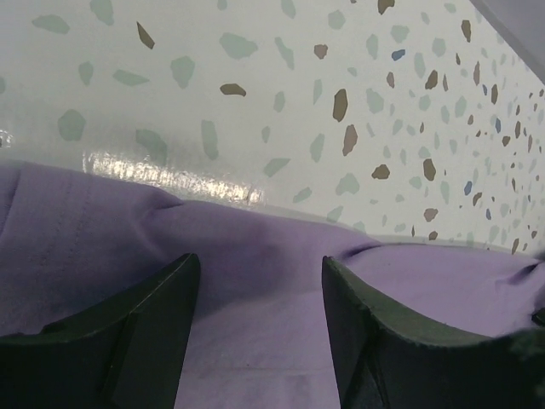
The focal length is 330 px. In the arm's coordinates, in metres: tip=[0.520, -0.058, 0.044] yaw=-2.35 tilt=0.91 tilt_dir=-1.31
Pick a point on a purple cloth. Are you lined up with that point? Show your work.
Purple cloth: at (83, 236)
Where the gripper would land if lowered vertically: (237, 252)
Gap right in the image ≈ -0.066 m
Gap up in the image ≈ 0.015 m
Image right, in the arm's axes = (cos(yaw), sin(yaw)) = (cos(-2.35), sin(-2.35)) = (-0.703, -0.711)
Image up, in the arm's axes = (-sin(yaw), cos(yaw)) = (0.711, -0.703)
Move = gap right × image right + gap up × image up = -0.066 × (-0.703, -0.711) + 0.015 × (0.711, -0.703) = (0.057, 0.036) m
Goal = tip + move = (0.520, -0.058) + (0.057, 0.036) = (0.577, -0.022) m
Length of the move = √(0.057² + 0.036²) = 0.067 m
Lined up (within 0.02 m)? 0.067 ≥ 0.02, so no
